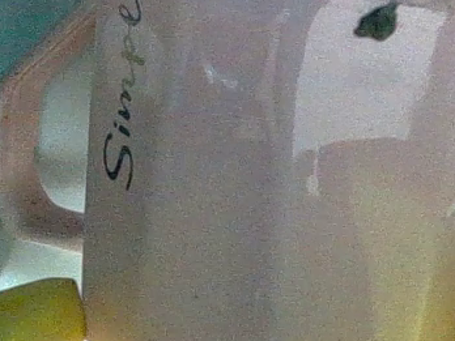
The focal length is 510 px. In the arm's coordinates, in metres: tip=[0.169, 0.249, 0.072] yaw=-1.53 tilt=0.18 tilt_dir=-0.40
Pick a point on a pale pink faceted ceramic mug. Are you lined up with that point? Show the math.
Pale pink faceted ceramic mug: pixel (296, 55)
Where the gripper would land: (278, 302)
Gap right in the image ≈ 0.001 m
Gap up in the image ≈ 0.048 m
Image right, in the arm's axes = (cos(yaw), sin(yaw)) = (cos(-1.53), sin(-1.53)) = (0.041, -0.999)
Image up, in the arm's axes = (-sin(yaw), cos(yaw)) = (0.999, 0.041)
Move = gap right * image right + gap up * image up = 0.001 * (0.041, -0.999) + 0.048 * (0.999, 0.041) = (0.048, 0.001) m
New position = tip + move = (0.169, 0.249) + (0.048, 0.001) = (0.217, 0.250) m
Distance to move = sqrt(0.048^2 + 0.001^2) = 0.048 m
Lined up (within 0.02 m)? 0.048 >= 0.02, so no
